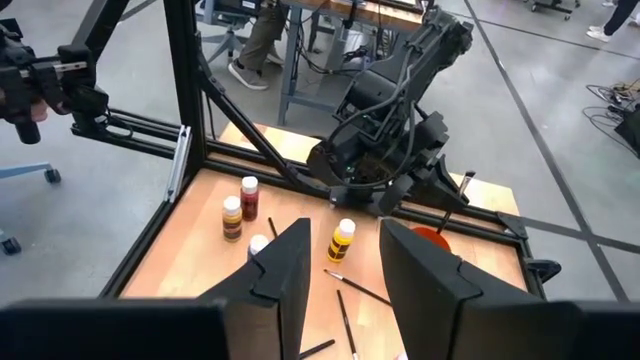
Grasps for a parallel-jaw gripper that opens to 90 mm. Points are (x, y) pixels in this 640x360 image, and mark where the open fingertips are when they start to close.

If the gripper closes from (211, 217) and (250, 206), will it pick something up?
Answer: Yes

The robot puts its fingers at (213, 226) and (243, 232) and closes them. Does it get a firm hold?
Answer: No

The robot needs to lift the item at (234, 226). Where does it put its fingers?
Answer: [[213, 213], [251, 215]]

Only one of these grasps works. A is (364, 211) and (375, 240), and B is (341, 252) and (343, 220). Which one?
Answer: B

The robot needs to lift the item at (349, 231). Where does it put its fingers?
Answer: [[329, 231], [356, 242]]

